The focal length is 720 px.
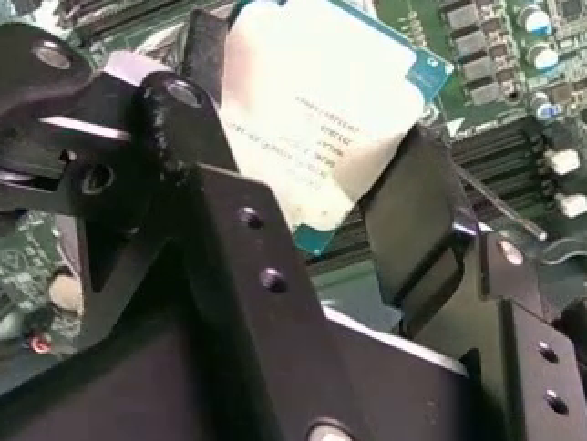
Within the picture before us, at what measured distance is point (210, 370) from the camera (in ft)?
0.24

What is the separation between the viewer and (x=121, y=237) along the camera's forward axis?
0.11 m

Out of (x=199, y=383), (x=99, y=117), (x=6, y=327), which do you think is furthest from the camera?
(x=6, y=327)

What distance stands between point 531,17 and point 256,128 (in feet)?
0.46

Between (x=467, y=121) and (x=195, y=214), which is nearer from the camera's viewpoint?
(x=195, y=214)

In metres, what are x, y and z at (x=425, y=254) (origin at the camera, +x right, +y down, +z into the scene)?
(0.023, 0.006, 0.131)

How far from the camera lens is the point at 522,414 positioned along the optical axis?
0.275ft

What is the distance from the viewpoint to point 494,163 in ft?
0.92

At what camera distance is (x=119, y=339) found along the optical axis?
0.07 metres

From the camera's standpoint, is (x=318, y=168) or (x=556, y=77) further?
(x=556, y=77)

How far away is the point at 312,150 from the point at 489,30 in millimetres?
133

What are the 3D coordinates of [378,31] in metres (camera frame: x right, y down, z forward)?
(0.017, -0.037, 0.140)

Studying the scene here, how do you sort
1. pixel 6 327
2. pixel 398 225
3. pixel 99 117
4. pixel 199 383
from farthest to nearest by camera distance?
pixel 6 327 → pixel 398 225 → pixel 99 117 → pixel 199 383

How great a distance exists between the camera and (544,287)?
0.908 ft

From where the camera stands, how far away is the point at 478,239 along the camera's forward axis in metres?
0.12

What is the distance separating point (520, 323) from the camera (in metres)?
0.10

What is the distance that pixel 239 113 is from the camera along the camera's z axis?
0.471 ft

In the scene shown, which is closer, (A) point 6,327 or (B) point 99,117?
(B) point 99,117

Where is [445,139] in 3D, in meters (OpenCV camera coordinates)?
(0.058, -0.031, 0.276)

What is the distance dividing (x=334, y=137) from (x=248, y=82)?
2.1cm

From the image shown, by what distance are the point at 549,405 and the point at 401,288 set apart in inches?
1.77

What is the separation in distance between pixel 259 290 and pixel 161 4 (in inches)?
7.37

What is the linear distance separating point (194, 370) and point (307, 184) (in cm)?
8.3
